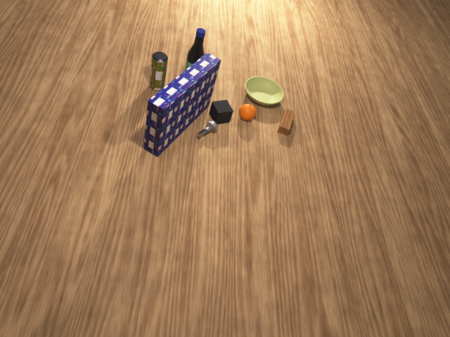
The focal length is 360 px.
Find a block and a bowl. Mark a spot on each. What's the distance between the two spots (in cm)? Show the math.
Block: at (221, 111), depth: about 123.3 cm
Bowl: at (264, 90), depth: about 144.5 cm
Offset in the image plane: about 20.6 cm
Depth offset = 144.5 - 123.3 = 21.2 cm
Distance = sqrt(offset in the image plane^2 + depth offset^2) = sqrt(20.6^2 + 21.2^2) = 29.6 cm
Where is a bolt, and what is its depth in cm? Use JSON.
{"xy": [209, 128], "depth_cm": 121.8}
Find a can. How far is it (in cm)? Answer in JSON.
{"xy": [158, 70], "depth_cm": 123.4}
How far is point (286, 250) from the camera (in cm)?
102.9
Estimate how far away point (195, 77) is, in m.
1.081
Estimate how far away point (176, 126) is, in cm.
112.5
